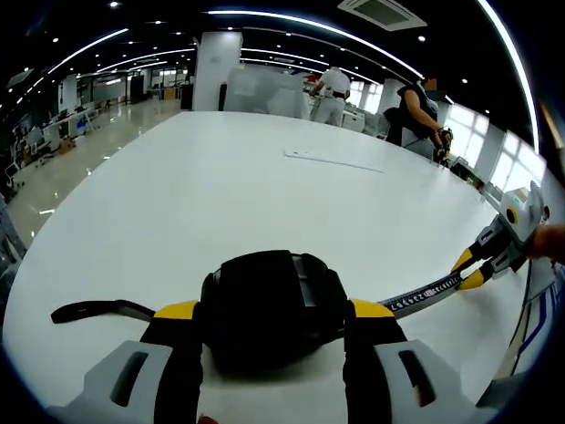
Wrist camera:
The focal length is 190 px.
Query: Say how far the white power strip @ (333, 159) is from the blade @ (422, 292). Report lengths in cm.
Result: 40.8 centimetres
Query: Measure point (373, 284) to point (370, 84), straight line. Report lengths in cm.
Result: 702.1 centimetres
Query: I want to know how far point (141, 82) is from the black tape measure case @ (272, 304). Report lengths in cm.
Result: 641.2 centimetres
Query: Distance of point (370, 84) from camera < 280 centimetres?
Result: no
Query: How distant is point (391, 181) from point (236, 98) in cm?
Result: 90.1 centimetres
